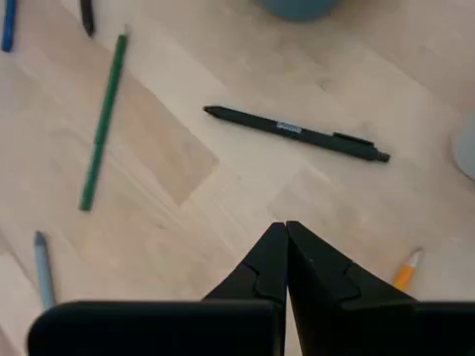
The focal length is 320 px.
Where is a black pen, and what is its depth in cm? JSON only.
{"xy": [337, 142], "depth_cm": 22.8}
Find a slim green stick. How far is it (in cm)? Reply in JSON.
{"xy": [120, 45], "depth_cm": 28.8}
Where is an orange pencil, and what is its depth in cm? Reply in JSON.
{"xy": [406, 272], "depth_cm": 21.0}
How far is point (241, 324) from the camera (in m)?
0.035
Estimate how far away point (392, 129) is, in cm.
22.9
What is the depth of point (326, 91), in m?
0.244
